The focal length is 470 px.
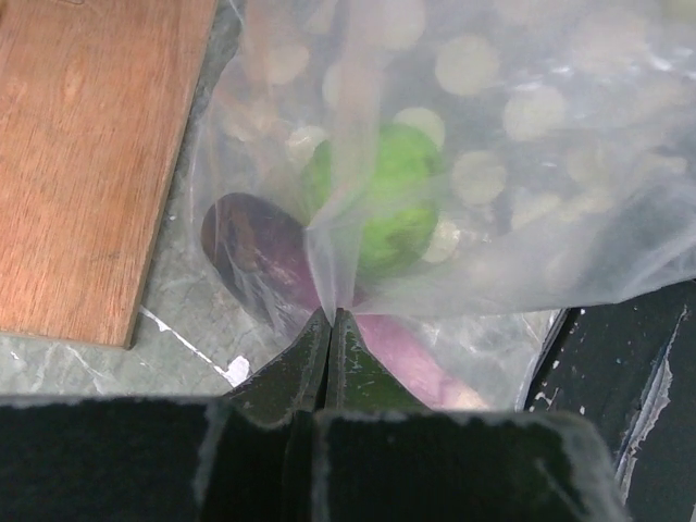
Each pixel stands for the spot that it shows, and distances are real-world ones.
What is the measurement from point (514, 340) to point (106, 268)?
0.219 m

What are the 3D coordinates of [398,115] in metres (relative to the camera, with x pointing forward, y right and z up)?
(0.244, 0.026, 0.075)

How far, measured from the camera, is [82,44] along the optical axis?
9.44 inches

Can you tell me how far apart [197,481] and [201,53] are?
0.273 metres

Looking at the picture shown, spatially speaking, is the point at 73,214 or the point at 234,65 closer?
the point at 73,214

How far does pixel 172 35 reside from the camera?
0.836ft

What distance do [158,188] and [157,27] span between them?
95 mm

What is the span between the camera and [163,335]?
8.79 inches

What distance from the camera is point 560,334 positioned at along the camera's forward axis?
28.0cm

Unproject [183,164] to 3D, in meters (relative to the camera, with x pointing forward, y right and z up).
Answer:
(0.249, -0.087, 0.051)

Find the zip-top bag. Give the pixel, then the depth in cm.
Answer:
(548, 163), 26.3 cm

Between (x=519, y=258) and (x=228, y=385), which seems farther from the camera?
(x=519, y=258)

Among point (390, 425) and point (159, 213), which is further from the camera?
point (159, 213)

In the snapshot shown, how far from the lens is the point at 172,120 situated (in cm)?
24.1

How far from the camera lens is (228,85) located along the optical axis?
0.264 metres

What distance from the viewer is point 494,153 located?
0.257 metres

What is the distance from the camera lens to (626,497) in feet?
0.834
